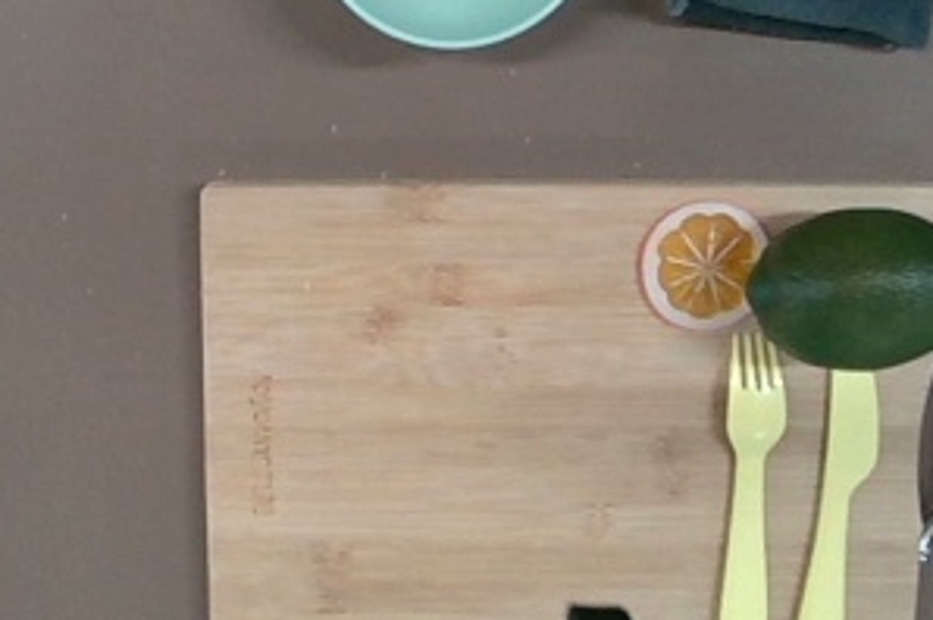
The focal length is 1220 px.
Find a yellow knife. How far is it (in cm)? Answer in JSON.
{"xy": [850, 389], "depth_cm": 53.8}
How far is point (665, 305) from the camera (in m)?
0.54
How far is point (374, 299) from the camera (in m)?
0.55
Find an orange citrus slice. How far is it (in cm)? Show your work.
Position in the image: (699, 258)
Opposite edges: (682, 328), (715, 201)
Span in the image = sqrt((715 - 682)**2 + (328 - 201)**2) = 131 px
Actual span ~ 5.8 cm
Distance = focal length * actual span / span in the image = 1220 * 5.8 / 131 = 54.0 cm
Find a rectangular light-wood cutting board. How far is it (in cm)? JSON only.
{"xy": [468, 446], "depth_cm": 55.5}
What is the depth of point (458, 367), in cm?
54.9
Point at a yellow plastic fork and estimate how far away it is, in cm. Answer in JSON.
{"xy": [752, 424], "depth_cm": 53.7}
